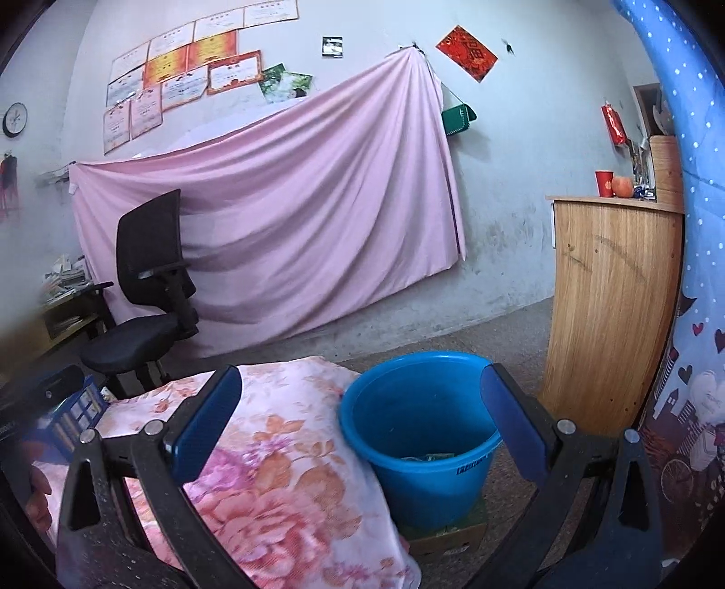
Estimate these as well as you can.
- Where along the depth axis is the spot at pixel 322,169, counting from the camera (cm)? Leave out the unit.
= 106.6
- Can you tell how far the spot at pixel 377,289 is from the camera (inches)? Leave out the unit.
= 47.9
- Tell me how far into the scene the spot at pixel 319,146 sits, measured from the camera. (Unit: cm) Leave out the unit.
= 105.8
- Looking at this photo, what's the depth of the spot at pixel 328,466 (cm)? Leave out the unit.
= 25.5
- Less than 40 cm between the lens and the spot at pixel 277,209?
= No.
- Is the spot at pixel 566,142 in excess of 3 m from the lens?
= No.
